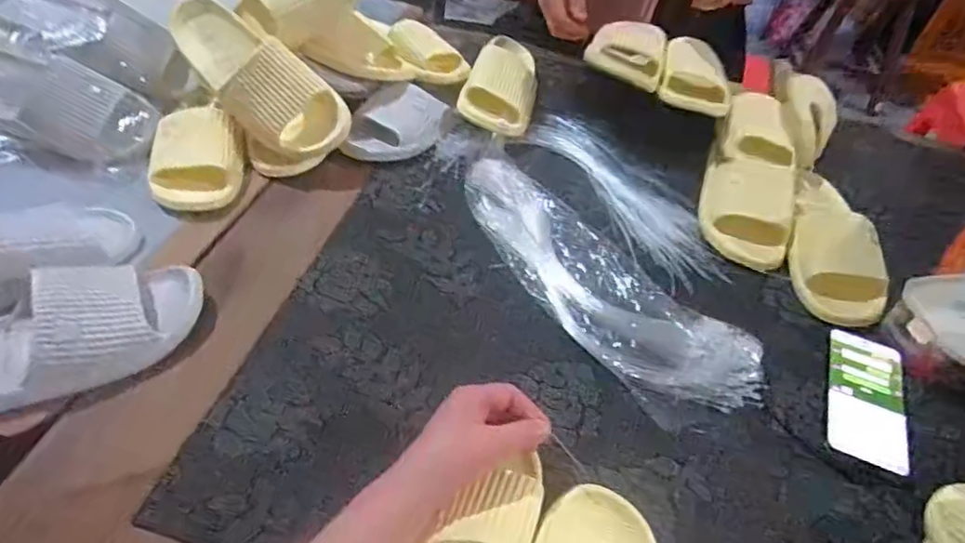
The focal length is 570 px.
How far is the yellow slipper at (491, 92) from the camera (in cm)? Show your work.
Opposite edges: (521, 44), (481, 128)
Real size parallel to the image plane ≈ 14.2 cm
Size in pixels = √((521 − 481)² + (128 − 44)²) = 93 px
Depth = focal length × real size / size in pixels = 570 × 14.2 / 93 = 87.0 cm
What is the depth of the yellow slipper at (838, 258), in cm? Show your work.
Opposite edges: (827, 180), (827, 323)
Real size parallel to the image plane ≈ 17.9 cm
Size in pixels = 323 − 180 = 143 px
Depth = focal length × real size / size in pixels = 570 × 17.9 / 143 = 71.3 cm
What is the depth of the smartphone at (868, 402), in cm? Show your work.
Opposite edges: (831, 330), (908, 475)
Real size parallel to the image plane ≈ 16.7 cm
Size in pixels = √((908 − 831)² + (475 − 330)²) = 164 px
Depth = focal length × real size / size in pixels = 570 × 16.7 / 164 = 58.0 cm
